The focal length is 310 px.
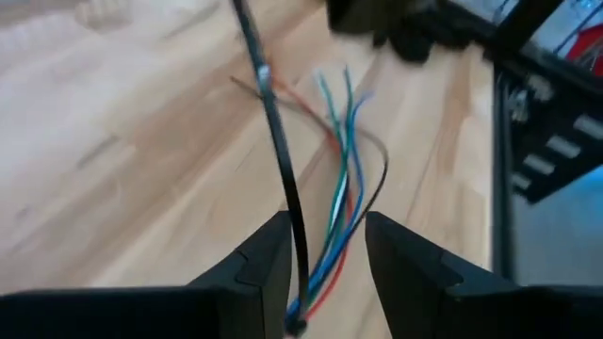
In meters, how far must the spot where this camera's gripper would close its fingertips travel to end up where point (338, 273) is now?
0.078

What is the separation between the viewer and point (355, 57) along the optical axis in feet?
1.081

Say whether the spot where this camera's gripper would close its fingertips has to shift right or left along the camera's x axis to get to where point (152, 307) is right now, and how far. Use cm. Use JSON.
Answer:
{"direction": "left", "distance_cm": 2.8}

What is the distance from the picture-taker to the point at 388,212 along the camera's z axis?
0.215 m

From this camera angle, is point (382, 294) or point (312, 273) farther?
point (312, 273)

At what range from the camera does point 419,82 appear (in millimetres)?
337

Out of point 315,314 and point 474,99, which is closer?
point 315,314

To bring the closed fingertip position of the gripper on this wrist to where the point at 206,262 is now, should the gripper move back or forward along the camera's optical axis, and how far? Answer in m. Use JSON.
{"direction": "forward", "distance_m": 0.047}

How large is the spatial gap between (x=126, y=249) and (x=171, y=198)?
35 millimetres

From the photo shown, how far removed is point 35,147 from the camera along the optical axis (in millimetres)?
165

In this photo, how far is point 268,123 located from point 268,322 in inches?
6.78

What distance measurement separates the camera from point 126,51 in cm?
23.1

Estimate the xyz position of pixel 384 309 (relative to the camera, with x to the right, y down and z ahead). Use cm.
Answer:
(2.3, 3.9, 8.7)

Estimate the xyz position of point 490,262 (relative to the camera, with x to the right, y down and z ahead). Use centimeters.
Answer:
(13.2, 6.4, 21.5)

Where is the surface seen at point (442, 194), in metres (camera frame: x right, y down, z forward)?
(0.109, 0.017, 0.240)

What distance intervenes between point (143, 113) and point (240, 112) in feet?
0.215

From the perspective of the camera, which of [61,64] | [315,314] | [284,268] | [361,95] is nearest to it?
[284,268]

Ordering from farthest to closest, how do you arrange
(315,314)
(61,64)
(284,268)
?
(61,64)
(315,314)
(284,268)

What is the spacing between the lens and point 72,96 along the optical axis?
19.2 centimetres

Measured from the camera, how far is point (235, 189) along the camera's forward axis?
18.8cm

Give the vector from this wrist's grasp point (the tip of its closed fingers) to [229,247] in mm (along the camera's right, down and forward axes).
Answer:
(-51, 22, 56)

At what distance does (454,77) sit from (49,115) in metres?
0.394

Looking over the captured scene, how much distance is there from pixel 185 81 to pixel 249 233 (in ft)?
0.434

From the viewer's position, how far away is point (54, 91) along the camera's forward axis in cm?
19.0

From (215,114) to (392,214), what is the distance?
0.145 meters

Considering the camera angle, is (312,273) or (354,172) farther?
(354,172)

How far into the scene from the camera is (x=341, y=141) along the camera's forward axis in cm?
24.3
